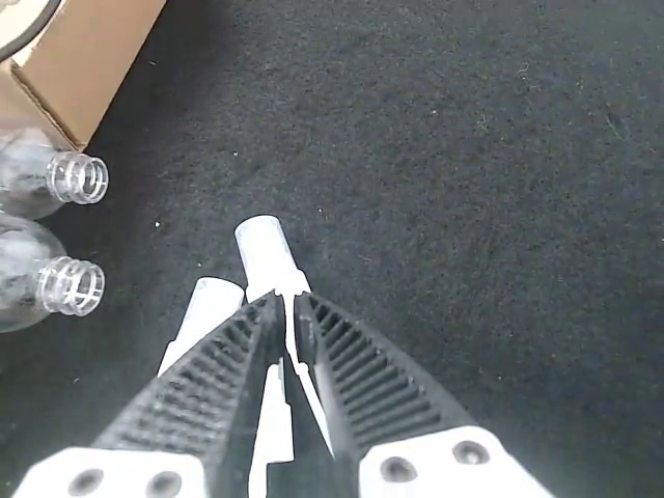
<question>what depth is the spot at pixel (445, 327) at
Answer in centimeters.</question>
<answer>Somewhere near 16.5 cm.</answer>
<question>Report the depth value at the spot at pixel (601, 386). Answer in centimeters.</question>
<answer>Somewhere near 15.4 cm.</answer>
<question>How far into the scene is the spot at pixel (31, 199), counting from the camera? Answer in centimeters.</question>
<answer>Close to 17.0 cm.</answer>
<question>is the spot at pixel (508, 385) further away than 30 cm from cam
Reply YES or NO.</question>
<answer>NO.</answer>
